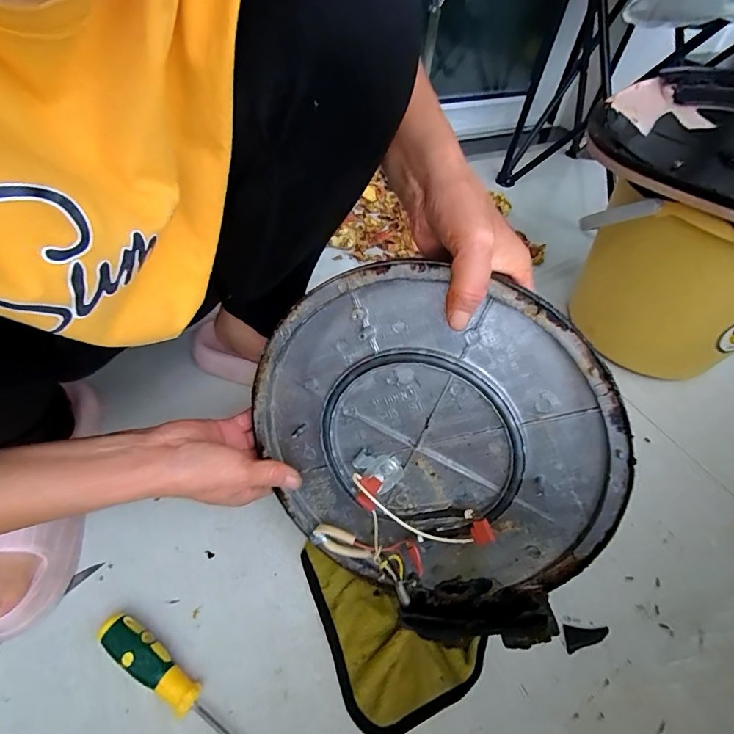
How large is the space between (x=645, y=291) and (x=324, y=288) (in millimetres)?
535

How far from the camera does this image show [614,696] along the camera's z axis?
377 millimetres

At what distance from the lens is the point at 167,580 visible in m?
0.403

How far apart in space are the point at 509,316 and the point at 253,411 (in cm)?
22.3

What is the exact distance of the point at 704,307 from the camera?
1.763ft

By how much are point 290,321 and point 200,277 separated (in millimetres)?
72

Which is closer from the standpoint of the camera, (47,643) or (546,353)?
(546,353)

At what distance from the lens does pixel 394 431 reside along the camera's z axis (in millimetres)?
333

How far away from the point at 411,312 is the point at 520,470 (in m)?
0.137

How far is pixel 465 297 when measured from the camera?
9.99 inches

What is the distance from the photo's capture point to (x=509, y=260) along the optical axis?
10.66 inches

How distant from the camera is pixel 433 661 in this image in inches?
14.55

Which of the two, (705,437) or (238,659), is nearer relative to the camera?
(238,659)

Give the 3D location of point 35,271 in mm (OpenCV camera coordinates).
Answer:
(-130, -37, 165)

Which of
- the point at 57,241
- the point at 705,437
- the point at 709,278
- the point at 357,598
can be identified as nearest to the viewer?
the point at 57,241

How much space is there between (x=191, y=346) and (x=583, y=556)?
0.510 meters

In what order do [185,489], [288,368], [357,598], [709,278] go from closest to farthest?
[185,489] < [288,368] < [357,598] < [709,278]

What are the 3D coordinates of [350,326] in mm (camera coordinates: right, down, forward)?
(-12, -31, 316)

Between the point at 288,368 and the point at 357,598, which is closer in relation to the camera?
the point at 288,368

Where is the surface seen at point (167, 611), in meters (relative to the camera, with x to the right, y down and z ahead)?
(-0.183, 0.224, 0.387)

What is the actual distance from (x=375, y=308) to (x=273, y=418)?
0.140 m

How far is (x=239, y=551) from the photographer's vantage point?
427 millimetres

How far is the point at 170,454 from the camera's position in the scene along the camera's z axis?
0.300 meters
